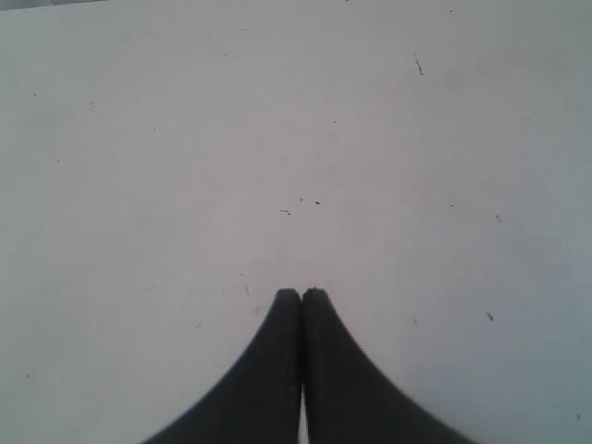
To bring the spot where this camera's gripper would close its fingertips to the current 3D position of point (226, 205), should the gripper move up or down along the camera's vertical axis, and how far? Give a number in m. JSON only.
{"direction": "up", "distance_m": 0.029}

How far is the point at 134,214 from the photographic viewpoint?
33.4cm

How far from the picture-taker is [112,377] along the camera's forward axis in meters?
0.248

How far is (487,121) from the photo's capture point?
0.373m

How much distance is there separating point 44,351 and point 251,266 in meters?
0.126

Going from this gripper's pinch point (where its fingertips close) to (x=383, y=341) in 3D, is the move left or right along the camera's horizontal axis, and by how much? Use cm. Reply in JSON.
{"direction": "right", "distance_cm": 4.6}

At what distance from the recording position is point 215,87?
0.454 m

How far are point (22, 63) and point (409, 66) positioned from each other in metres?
0.441

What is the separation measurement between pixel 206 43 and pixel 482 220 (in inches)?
14.72

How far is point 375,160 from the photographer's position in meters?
0.351

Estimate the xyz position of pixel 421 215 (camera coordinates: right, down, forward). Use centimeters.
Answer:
(8.5, 0.9, 30.7)

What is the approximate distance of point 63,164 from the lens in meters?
0.386

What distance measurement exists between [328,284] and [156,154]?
7.70 inches

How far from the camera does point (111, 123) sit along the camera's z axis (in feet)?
1.391

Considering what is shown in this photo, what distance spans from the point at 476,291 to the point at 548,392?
0.197 feet

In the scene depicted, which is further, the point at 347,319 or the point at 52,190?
the point at 52,190

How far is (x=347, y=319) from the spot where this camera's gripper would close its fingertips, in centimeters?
14.4

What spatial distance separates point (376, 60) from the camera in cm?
46.2

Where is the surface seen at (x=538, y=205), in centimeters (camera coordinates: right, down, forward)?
(16.1, 0.3, 30.3)

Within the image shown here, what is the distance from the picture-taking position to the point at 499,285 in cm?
26.3

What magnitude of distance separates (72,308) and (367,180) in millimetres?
213

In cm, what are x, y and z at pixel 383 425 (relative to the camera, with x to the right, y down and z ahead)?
(1.2, 3.1, 6.3)

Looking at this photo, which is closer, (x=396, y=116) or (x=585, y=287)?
(x=585, y=287)

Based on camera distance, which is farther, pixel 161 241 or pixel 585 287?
pixel 161 241

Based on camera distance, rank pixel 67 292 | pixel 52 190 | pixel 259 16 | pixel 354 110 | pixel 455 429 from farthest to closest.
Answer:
pixel 259 16
pixel 354 110
pixel 52 190
pixel 67 292
pixel 455 429

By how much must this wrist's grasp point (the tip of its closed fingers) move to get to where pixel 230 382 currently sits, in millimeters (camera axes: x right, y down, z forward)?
(-12, -2, -44)

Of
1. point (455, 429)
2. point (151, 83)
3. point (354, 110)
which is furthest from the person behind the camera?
point (151, 83)
